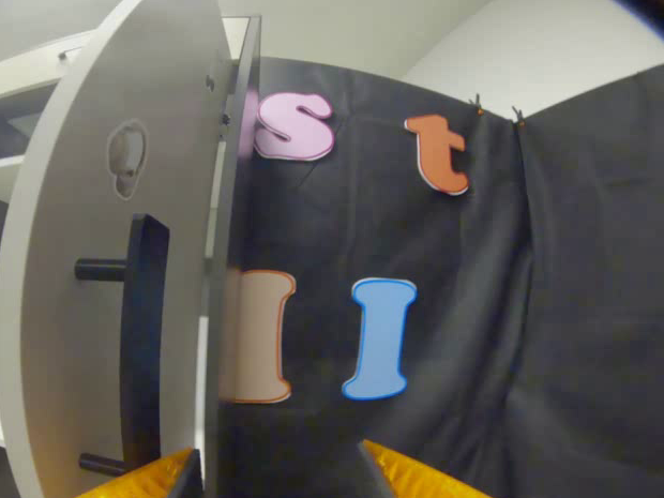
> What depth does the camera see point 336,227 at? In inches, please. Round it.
Maybe 29 in.
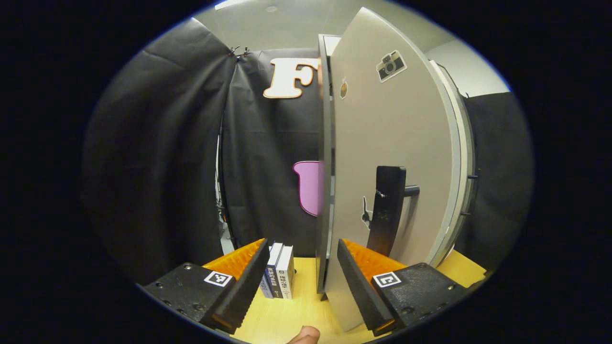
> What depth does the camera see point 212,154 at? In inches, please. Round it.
Maybe 21 in.
